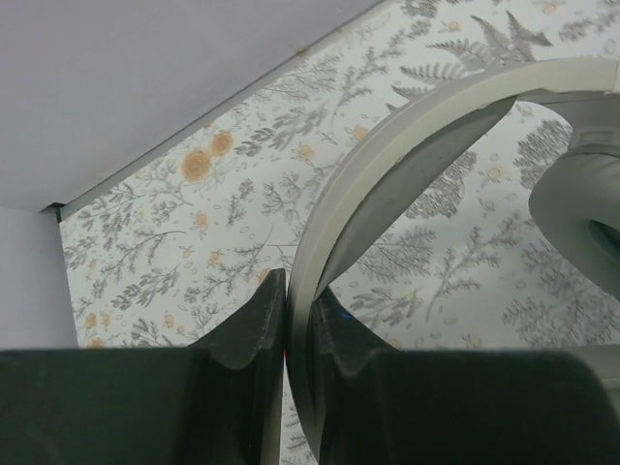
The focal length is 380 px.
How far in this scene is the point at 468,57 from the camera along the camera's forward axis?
329 mm

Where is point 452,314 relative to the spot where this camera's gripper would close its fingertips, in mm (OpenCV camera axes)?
(122, 45, 155)

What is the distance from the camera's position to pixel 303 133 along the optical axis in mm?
385

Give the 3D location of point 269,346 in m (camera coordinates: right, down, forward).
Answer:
(-0.007, 0.023, 0.079)

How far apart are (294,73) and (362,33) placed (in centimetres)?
7.9

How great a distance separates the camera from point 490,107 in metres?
0.113

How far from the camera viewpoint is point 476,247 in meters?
0.304

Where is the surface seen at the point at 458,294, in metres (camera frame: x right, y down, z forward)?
(0.126, 0.047, 0.305)

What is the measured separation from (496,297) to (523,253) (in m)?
0.040

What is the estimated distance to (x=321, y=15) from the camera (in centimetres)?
38.7

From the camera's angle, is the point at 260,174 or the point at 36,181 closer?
the point at 260,174

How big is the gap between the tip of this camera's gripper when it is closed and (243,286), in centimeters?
24.7

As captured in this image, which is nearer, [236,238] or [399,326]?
[399,326]

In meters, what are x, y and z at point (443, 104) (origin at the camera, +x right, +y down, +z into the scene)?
(0.040, -0.037, 0.106)

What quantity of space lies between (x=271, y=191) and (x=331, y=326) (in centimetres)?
30.9

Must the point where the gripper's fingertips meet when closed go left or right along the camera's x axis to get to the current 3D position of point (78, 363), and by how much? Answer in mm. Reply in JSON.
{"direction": "left", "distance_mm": 18}

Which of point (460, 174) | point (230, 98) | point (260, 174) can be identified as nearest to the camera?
point (460, 174)

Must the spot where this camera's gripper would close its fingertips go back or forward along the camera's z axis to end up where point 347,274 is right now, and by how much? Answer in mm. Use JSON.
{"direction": "forward", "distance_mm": 195}

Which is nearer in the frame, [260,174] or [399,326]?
[399,326]

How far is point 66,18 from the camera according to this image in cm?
31.3

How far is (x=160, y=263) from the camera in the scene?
436 mm

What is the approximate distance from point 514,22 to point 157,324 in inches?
17.91

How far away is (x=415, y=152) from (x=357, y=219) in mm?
27

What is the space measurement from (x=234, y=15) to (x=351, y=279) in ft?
0.893

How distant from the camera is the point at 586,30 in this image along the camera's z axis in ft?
0.969

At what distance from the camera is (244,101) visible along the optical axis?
0.424 meters

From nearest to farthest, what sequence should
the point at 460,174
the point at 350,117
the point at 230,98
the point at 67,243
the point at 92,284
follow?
the point at 460,174
the point at 350,117
the point at 230,98
the point at 92,284
the point at 67,243
